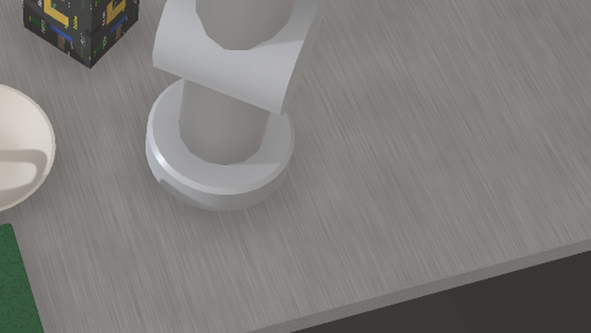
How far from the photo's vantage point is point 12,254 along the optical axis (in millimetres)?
948

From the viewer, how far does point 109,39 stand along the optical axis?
1.090 m

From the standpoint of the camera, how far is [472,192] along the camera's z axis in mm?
1082

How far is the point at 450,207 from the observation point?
1.070m

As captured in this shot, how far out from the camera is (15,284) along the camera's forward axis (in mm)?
935

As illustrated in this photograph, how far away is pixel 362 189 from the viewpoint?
41.98 inches
